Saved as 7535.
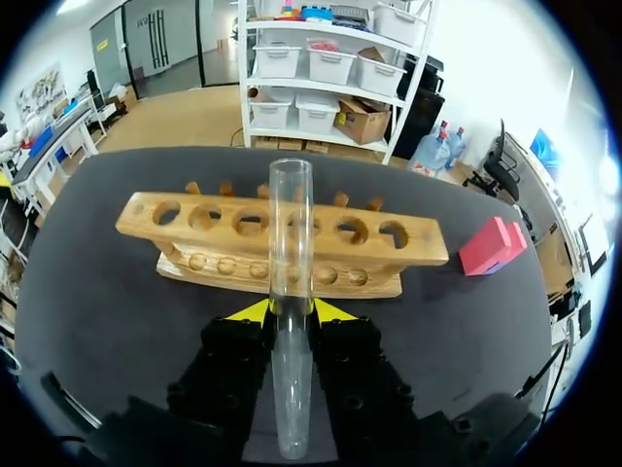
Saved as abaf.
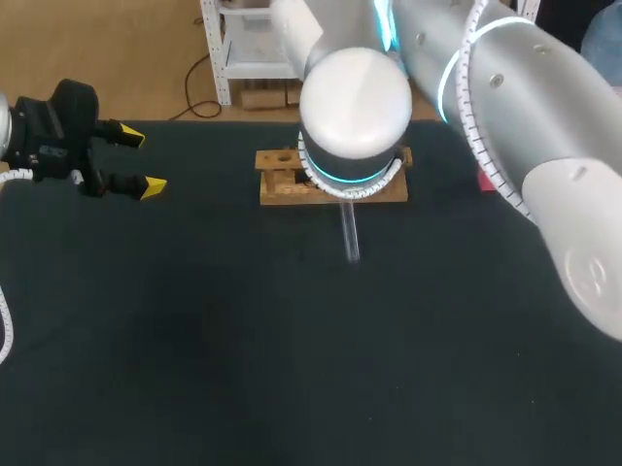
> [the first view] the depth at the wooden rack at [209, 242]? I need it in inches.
approx. 4.4 in
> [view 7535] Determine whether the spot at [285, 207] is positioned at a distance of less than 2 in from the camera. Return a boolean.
false
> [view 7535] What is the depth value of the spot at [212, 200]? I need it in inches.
approx. 5.0 in
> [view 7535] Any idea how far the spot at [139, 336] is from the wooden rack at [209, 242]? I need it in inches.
approx. 5.8 in
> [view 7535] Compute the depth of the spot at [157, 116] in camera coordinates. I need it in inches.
approx. 76.9 in
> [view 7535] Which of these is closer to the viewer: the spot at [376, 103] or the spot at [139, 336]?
the spot at [139, 336]
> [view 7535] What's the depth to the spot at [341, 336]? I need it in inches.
approx. 2.6 in
